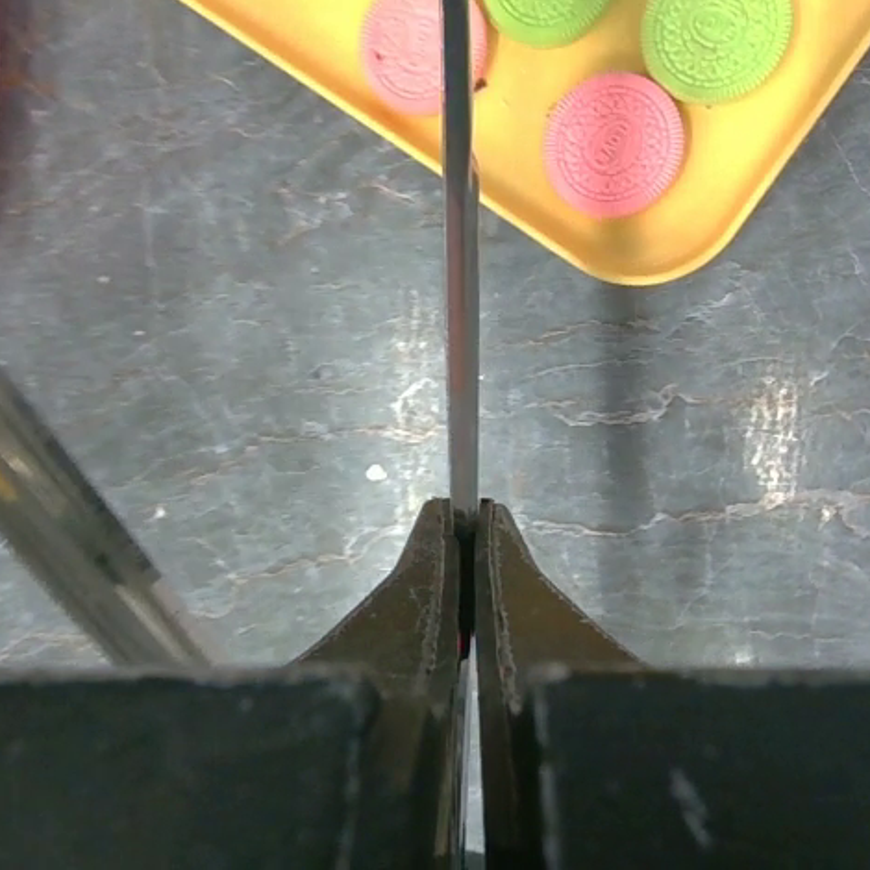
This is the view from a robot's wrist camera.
Input: If an object sitting exactly at the photo's centre swapped places with the yellow tray at (643, 248), which way would that object move, left or right?
Output: right
Input: In normalised coordinates running from -1 at the right edge to +1 at the left edge, is the green macaron at (715, 23)'s horizontal coordinate positive or negative?
Output: negative
